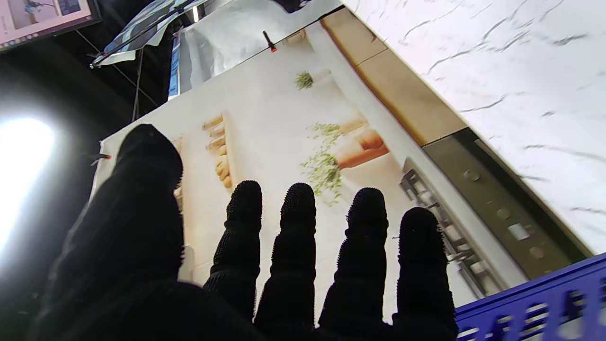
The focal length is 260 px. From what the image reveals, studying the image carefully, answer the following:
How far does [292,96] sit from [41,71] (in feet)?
12.09

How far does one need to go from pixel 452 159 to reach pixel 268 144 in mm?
515

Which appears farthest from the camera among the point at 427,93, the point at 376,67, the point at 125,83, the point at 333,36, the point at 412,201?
the point at 125,83

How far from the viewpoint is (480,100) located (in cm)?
36.5

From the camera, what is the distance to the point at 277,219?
677 millimetres

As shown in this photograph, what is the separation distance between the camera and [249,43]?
83.29 inches

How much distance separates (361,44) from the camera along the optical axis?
2.948 feet

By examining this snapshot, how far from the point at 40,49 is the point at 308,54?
150.60 inches

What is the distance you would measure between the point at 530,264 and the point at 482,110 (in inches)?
11.01

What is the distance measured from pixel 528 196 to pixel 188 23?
11.651 feet

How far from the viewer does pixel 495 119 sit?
13.96 inches

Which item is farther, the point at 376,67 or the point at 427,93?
the point at 376,67

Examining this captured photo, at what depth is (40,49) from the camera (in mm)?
3012

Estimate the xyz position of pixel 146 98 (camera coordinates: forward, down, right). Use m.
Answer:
(4.276, -1.332, -2.436)

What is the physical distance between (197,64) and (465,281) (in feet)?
8.60

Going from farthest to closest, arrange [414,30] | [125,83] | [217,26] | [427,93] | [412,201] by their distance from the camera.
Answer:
[125,83]
[217,26]
[427,93]
[412,201]
[414,30]

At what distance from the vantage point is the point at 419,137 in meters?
0.63

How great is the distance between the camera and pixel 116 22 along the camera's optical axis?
4.30 m

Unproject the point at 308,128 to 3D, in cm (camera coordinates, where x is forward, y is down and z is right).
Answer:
(80.8, -15.7, 5.0)

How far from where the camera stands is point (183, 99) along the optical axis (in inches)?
46.68

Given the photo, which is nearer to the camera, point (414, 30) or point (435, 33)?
point (435, 33)

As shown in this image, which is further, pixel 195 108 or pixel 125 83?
pixel 125 83

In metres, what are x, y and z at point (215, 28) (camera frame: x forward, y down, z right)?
(2.572, -1.506, -0.771)
